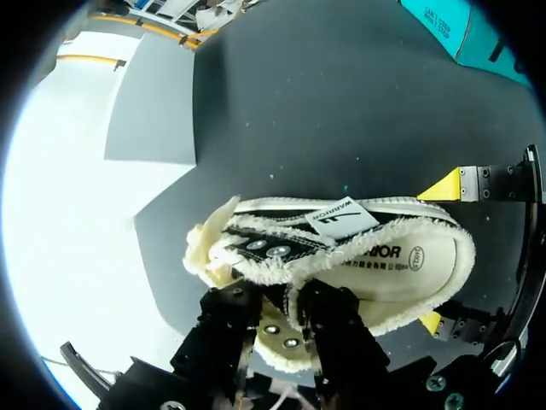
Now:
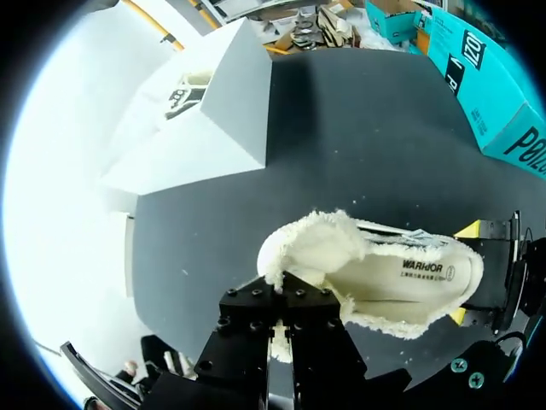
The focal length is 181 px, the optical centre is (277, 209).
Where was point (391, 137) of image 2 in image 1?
[310, 81]
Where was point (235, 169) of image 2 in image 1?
[176, 174]
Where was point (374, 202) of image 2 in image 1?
[297, 170]
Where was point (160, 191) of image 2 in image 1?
[144, 207]
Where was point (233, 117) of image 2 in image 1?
[141, 141]
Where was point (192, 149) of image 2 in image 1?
[130, 178]
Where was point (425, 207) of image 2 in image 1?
[373, 157]
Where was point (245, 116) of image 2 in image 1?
[157, 131]
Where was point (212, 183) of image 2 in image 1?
[170, 190]
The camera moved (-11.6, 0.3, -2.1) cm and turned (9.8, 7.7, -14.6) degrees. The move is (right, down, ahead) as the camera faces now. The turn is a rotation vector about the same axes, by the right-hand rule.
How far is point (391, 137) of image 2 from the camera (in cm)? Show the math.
In image 1: (310, 81)
Lens distortion: too large to triangulate
Estimated depth ≈ 20.0 cm
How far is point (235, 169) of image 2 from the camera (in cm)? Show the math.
In image 1: (176, 174)
Lens distortion: too large to triangulate
Estimated depth ≈ 25.8 cm
